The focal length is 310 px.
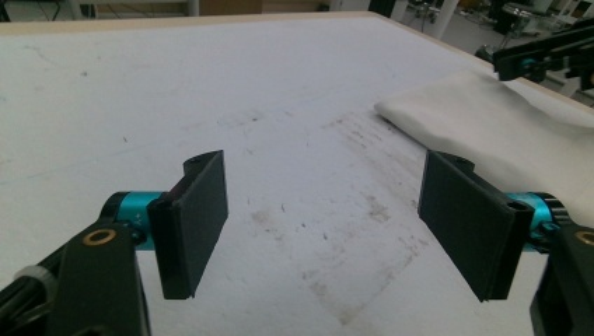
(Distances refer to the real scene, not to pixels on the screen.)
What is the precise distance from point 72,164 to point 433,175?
0.195m

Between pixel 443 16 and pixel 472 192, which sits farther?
pixel 443 16

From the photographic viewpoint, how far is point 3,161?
0.172 meters

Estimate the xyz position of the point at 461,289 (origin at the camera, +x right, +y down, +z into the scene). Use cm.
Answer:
(8.9, 6.5, 16.3)

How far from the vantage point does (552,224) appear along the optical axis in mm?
75

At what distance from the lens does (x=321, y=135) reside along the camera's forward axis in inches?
9.81

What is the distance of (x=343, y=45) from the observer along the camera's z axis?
43.1cm

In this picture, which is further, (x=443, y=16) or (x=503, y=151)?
(x=443, y=16)

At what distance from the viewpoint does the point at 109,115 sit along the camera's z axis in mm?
220

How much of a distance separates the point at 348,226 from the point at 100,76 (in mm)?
239

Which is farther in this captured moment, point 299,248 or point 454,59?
point 454,59

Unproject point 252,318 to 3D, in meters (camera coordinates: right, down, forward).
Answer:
(-0.019, 0.066, 0.133)

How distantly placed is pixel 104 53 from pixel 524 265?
1.241ft

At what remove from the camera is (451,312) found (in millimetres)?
151

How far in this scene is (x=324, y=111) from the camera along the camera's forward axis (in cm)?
28.0

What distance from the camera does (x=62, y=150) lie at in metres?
0.186

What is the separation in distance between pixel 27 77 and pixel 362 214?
10.82 inches
